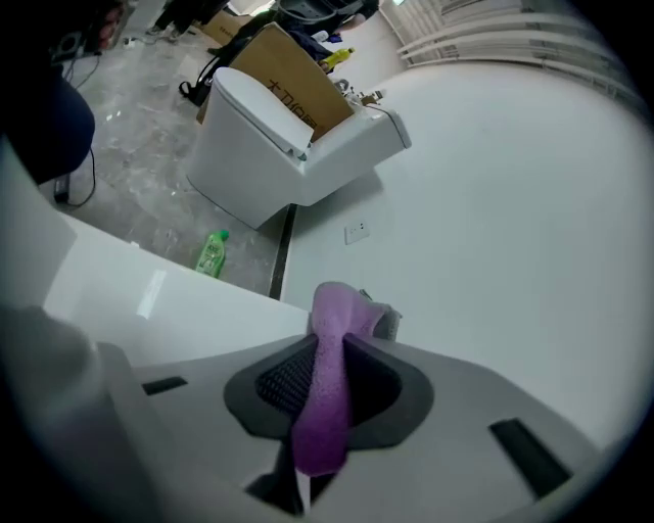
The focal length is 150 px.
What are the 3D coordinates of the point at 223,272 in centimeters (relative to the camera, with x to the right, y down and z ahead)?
(-40.6, 4.3, 51.9)

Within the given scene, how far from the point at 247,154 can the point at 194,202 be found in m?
0.31

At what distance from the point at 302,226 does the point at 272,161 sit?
36.2cm

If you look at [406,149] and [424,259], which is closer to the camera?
[424,259]

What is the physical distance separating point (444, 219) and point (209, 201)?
836mm

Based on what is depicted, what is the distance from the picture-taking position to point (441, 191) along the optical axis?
14.27 inches

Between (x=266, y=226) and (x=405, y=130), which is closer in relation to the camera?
(x=405, y=130)

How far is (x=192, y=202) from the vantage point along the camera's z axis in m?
0.47

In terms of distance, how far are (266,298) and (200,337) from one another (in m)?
0.05

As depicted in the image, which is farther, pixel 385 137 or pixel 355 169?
pixel 355 169

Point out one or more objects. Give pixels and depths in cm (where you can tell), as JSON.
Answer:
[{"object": "cloth", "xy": [329, 377], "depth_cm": 9.2}, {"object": "lid", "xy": [260, 107]}]

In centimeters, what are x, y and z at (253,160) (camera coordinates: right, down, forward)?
(-24.2, -31.9, 41.3)

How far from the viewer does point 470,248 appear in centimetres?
26.5

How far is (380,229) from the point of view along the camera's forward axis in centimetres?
44.2

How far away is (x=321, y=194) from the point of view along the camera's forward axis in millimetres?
524

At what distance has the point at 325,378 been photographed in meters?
0.09

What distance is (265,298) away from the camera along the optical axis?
102 mm

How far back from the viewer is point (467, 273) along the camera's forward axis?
25.3 cm
